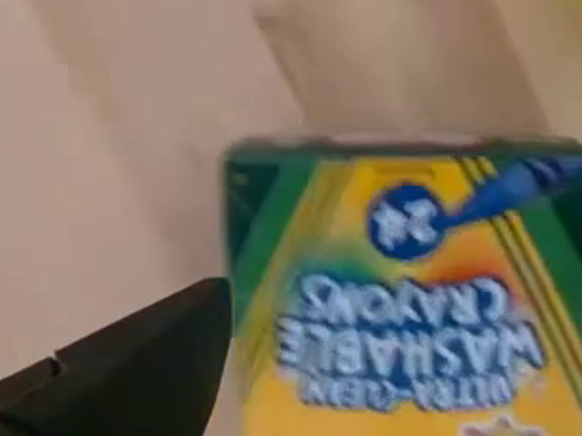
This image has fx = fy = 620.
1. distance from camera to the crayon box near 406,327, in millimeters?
121
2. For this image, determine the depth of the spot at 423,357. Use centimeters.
12.1
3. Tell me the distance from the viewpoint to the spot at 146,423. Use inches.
3.2
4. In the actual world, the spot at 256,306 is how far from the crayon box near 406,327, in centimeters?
3.0
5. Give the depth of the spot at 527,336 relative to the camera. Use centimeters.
11.6
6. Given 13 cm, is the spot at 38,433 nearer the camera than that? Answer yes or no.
Yes.
